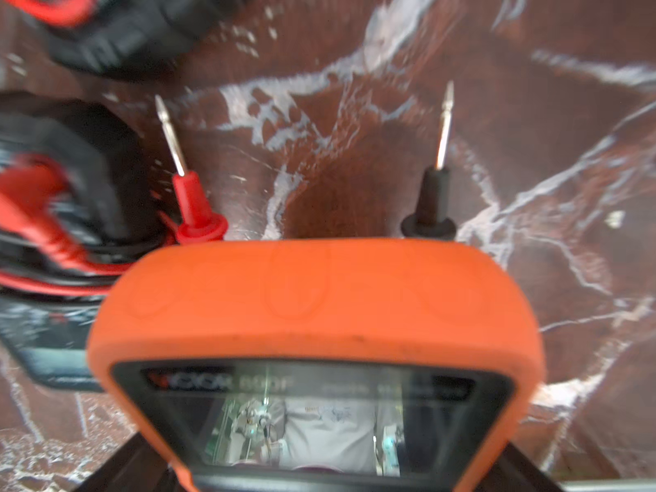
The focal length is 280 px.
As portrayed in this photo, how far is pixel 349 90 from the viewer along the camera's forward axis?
0.333 feet

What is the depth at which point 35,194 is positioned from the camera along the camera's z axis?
0.065 m

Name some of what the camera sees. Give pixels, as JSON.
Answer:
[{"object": "orange multimeter", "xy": [315, 299]}]

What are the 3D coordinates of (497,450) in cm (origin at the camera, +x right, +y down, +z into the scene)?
(3.4, 3.8, 5.6)

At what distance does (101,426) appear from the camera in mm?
183

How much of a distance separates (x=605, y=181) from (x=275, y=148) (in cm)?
13.1

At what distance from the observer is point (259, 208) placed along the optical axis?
0.120 meters

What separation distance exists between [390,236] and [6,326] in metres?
0.155

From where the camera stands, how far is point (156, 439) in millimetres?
58

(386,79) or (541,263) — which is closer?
(386,79)

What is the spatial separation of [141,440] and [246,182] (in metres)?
0.086

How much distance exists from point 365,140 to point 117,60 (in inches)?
3.21

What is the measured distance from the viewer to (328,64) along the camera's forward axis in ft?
0.322

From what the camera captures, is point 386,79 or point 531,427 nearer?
point 386,79

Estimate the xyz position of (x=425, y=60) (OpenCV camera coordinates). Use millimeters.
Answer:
(34, -60, 98)

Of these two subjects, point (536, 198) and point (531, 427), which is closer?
point (536, 198)

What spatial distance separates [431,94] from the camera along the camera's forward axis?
102mm

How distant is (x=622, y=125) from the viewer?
106mm
